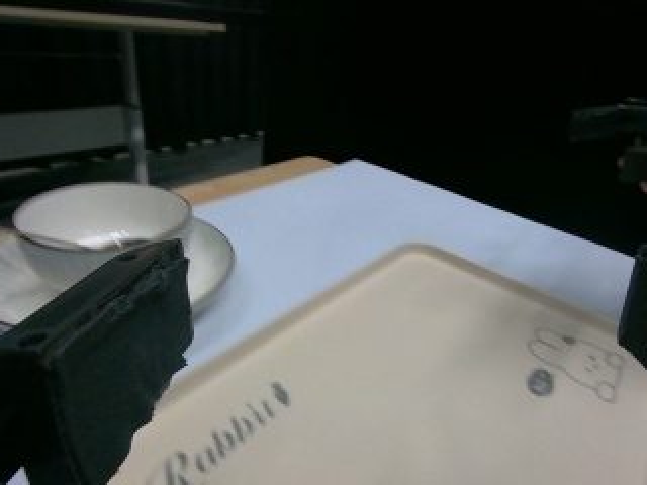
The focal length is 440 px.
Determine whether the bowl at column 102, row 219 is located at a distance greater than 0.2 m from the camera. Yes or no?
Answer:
yes
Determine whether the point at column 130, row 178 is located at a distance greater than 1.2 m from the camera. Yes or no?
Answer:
yes
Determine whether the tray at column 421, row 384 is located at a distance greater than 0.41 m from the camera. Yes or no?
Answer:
no
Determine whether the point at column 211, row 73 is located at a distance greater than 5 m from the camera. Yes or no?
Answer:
no
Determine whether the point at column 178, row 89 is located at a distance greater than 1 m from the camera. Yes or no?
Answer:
yes
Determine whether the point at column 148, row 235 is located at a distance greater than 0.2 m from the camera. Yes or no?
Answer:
yes
